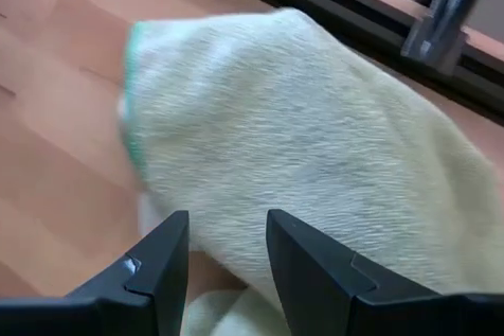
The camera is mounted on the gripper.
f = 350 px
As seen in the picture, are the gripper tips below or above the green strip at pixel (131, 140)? The gripper tips appear below the green strip at pixel (131, 140) in the picture.
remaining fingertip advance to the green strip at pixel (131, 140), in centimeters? The green strip at pixel (131, 140): 6.4 cm.
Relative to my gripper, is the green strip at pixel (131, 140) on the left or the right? left
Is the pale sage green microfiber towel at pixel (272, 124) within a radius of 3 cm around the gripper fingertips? no
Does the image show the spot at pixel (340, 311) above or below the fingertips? The spot at pixel (340, 311) appears below the fingertips in the image.
